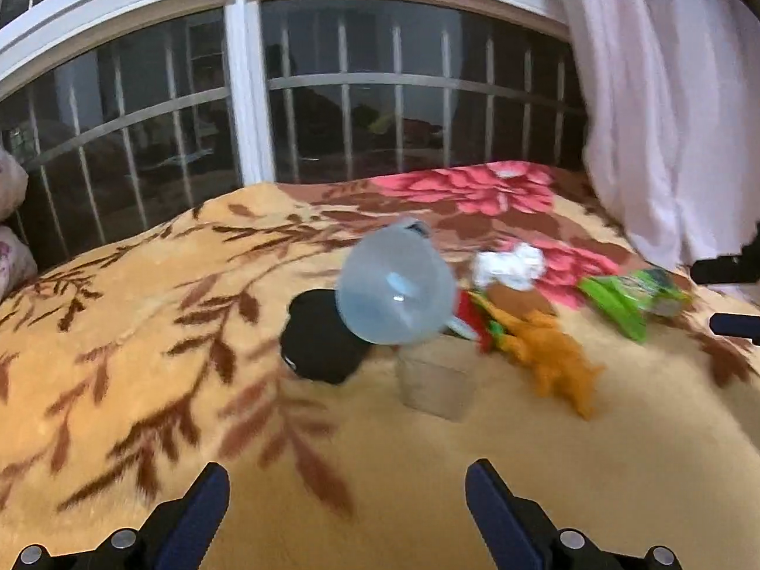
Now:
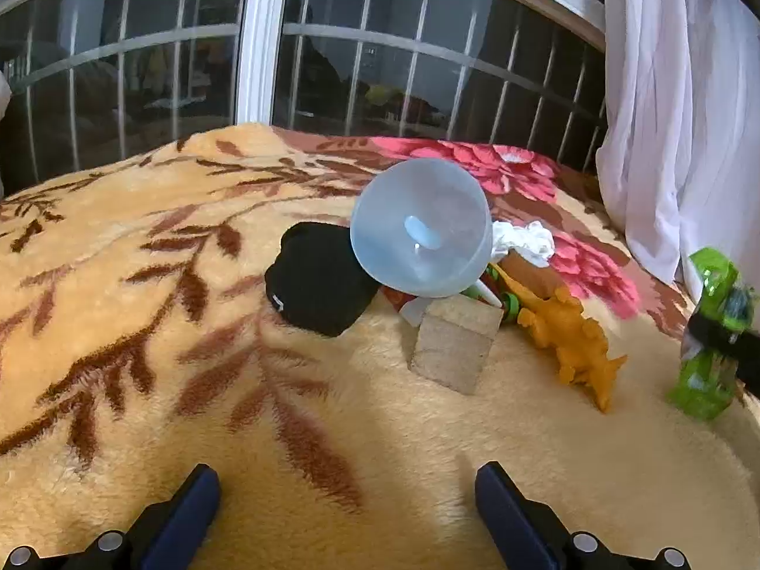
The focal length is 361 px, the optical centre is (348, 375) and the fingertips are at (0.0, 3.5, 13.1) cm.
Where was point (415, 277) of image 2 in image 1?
[390, 331]
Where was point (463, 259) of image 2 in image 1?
[422, 312]
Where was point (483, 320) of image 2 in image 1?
[456, 356]
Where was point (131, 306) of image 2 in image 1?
[174, 375]
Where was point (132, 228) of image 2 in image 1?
[165, 302]
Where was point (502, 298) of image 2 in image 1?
[486, 327]
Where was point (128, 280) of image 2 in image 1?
[169, 353]
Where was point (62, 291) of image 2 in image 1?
[113, 365]
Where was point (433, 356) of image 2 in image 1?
[419, 391]
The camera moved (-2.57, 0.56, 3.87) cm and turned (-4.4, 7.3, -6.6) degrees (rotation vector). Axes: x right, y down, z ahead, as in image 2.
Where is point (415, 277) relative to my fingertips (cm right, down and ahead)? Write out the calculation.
Match in image 1: (390, 331)
Lens distortion: small
Without the rotation = (390, 331) rotated by (4.4, -7.3, 6.6) degrees = (351, 306)
Disparity in x = 351 − 415 = -64 px
Pixels from centre = 351 − 348 = 3 px
Depth = (focal length × move right − pixels from centre × move ahead) ÷ disparity = (361 × (-2.57) − 3 × 3.87) ÷ (-64) = (-927.77 − 11.61) ÷ (-64) = -939.38 ÷ (-64) = 14.7 cm
Right of the camera ≈ 2.8 cm
Down from the camera ≈ -4.2 cm
From the fingertips = (right, down, depth) − fingertips = (2.8, -4.2, 14.7) − (0.0, 3.5, 13.1) = (2.8, -7.7, 1.6) cm
Between the fingers? no
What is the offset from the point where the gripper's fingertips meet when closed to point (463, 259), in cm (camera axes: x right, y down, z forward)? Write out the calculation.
Match in image 1: (422, 312)
Lens distortion: small
Without the rotation = (422, 312) rotated by (4.4, -7.3, 6.6) degrees = (384, 291)
Disparity in x = 384 − 463 = -79 px
Pixels from centre = 384 − 348 = 36 px
Depth = (focal length × move right − pixels from centre × move ahead) ÷ disparity = (361 × (-2.57) − 36 × 3.87) ÷ (-79) = (-927.77 − 139.32) ÷ (-79) = -1067.09 ÷ (-79) = 13.5 cm
Right of the camera ≈ 4.6 cm
Down from the camera ≈ -4.7 cm
From the fingertips = (right, down, depth) − fingertips = (4.6, -4.7, 13.5) − (0.0, 3.5, 13.1) = (4.6, -8.2, 0.4) cm
Between the fingers? no
